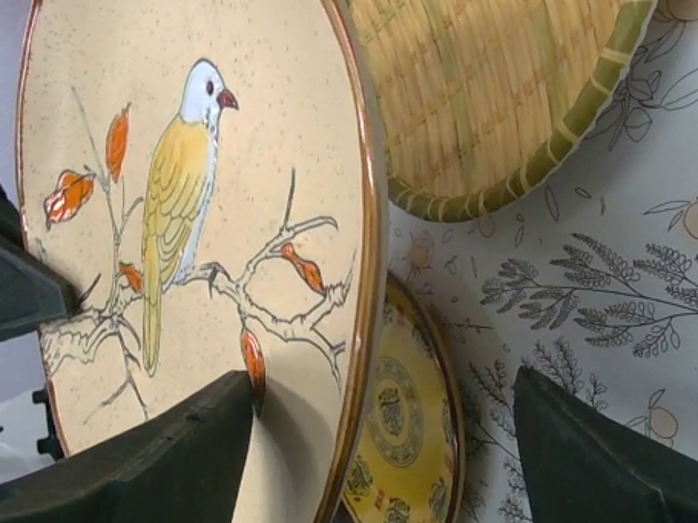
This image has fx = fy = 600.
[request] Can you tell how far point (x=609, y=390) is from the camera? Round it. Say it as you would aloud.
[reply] nineteen centimetres
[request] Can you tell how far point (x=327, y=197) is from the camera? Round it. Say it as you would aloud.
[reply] twelve centimetres
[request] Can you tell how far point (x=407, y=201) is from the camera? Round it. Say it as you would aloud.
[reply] twenty-four centimetres
